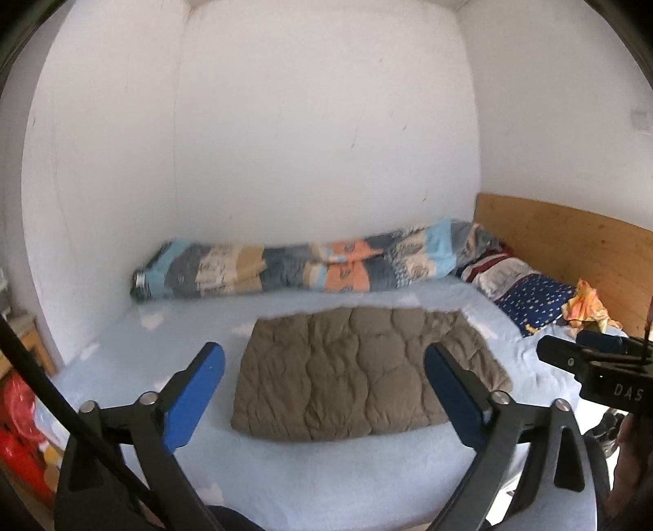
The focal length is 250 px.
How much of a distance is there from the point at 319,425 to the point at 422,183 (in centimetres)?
144.9

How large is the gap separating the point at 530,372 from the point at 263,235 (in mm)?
1408

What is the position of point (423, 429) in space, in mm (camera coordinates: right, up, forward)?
(180, -284, 368)

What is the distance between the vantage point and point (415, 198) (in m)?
1.43

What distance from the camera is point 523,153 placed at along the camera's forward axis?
3.079 feet

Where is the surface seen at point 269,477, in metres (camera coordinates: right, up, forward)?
(-0.087, -0.325, 0.295)

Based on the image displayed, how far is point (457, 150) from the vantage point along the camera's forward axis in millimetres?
1333

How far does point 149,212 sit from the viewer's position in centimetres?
104.7

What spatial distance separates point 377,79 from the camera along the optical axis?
3.832 feet

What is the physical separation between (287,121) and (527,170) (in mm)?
1369

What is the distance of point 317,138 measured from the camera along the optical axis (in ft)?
4.20

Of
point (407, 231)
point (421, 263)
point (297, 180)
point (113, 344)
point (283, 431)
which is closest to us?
point (283, 431)

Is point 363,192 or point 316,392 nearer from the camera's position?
point 316,392

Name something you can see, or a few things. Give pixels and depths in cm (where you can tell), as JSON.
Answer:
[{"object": "rolled patchwork blanket", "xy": [310, 270], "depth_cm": 101.2}, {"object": "orange cloth", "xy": [588, 306]}, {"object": "brown quilted jacket", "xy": [359, 376], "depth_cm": 40.5}, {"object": "light blue bed sheet", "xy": [327, 470], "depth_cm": 31.3}, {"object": "wooden headboard", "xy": [571, 253]}]

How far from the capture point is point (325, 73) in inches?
44.87

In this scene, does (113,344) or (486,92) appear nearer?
(113,344)

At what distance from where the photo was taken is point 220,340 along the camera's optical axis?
678mm

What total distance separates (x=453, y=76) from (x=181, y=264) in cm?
201.3
